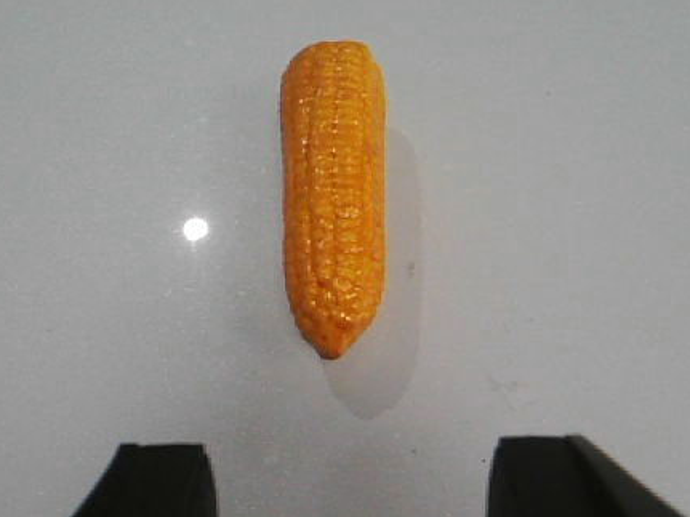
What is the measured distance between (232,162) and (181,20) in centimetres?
9.2

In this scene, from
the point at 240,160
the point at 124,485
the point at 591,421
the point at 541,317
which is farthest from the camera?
the point at 240,160

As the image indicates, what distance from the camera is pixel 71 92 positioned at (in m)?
0.385

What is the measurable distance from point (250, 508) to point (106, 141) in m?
0.184

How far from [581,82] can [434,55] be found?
0.068m

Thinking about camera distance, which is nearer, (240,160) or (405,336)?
(405,336)

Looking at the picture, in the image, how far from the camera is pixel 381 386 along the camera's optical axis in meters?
0.304

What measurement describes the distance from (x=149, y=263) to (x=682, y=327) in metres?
0.217

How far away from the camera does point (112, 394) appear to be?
0.312 m

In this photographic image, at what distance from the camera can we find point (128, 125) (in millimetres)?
373

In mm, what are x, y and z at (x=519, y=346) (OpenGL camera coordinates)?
(68, -34, -306)

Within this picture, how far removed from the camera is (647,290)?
31.2cm

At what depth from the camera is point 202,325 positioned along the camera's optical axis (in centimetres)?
32.2

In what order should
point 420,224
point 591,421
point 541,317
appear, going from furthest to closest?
point 420,224 > point 541,317 > point 591,421

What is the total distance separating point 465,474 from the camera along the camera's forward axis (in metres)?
0.286

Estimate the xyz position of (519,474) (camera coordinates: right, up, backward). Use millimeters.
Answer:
(23, -28, -103)

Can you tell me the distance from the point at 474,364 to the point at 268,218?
0.109 metres

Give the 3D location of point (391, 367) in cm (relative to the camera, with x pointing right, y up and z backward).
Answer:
(1.8, -4.3, -30.7)

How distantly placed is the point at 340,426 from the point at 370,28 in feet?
0.645

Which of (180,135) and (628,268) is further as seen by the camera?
(180,135)

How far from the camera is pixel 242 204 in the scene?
347 mm

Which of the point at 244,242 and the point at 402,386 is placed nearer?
the point at 402,386

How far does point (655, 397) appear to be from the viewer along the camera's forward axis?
293mm
